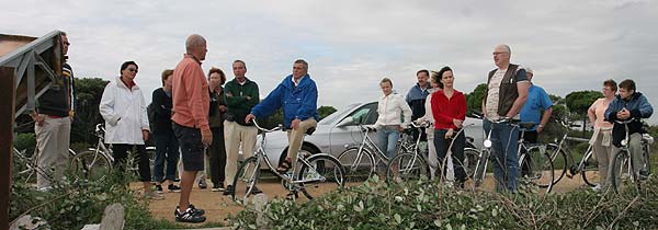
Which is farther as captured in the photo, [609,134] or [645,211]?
[609,134]

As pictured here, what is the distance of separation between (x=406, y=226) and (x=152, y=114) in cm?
605

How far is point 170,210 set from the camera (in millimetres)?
6738

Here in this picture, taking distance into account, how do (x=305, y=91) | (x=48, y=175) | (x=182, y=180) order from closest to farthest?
1. (x=48, y=175)
2. (x=182, y=180)
3. (x=305, y=91)

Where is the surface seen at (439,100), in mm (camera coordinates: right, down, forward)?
(1387, -186, 7719)

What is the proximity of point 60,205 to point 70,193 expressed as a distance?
0.34 feet

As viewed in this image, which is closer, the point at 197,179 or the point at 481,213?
the point at 481,213

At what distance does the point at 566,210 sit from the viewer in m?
3.72

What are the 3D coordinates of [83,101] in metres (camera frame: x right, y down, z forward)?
(-7.75, -0.43, 19.39)

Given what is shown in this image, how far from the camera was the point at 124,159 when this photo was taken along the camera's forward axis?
7.36 m

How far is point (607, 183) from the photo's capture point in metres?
4.81

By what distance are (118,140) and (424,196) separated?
16.3ft

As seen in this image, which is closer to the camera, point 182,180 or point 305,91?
point 182,180

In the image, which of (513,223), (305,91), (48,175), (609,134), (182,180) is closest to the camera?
(513,223)

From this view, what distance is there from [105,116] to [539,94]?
585 cm

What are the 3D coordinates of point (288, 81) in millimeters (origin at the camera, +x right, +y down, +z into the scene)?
(-490, -410, 7512)

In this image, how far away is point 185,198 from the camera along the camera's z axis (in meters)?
5.80

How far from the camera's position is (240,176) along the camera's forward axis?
23.4 feet

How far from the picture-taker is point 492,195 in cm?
382

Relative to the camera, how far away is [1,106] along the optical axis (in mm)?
2859

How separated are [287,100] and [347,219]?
4.05 meters

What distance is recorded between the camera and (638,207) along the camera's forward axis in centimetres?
392

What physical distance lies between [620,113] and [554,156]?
4.65 ft
